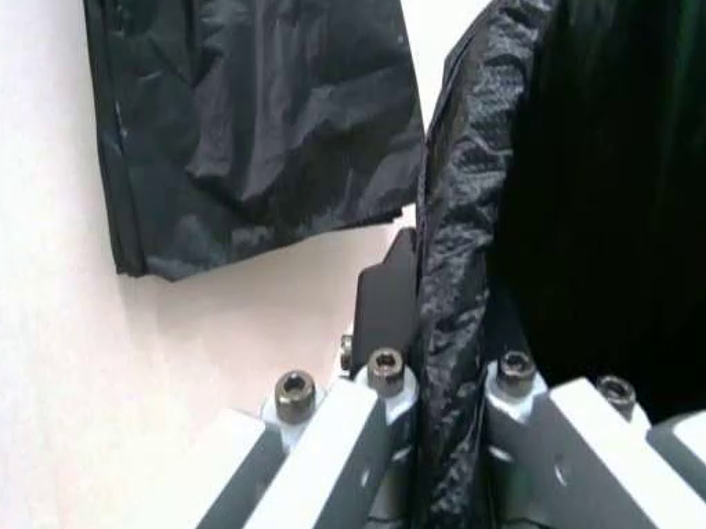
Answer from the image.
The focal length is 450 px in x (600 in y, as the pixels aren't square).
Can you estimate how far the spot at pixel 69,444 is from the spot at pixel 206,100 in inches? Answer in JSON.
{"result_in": 10.5}

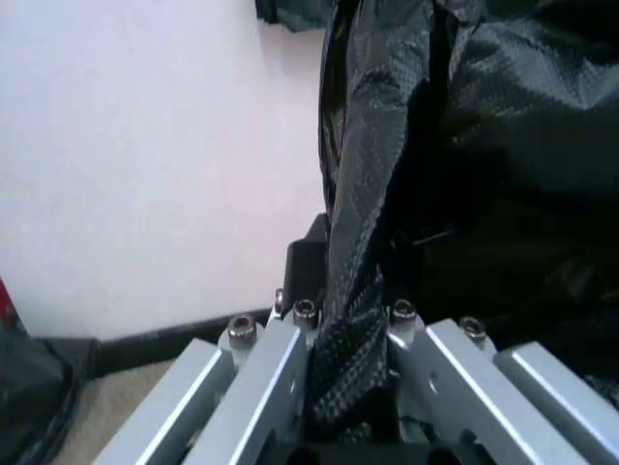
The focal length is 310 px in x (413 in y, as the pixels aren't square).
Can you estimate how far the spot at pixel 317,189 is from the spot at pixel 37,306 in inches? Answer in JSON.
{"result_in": 18.3}

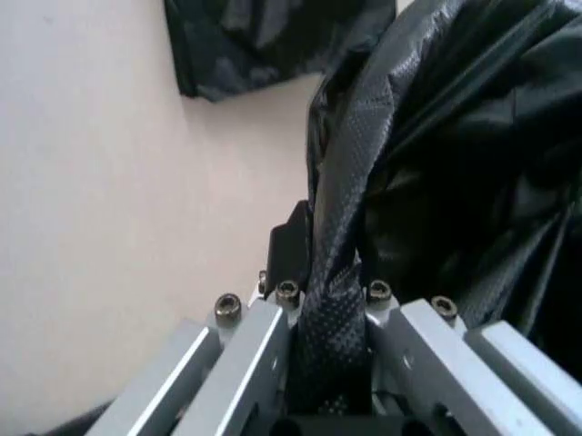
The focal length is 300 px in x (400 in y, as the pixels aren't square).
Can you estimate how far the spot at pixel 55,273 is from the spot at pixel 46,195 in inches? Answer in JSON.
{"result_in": 3.5}

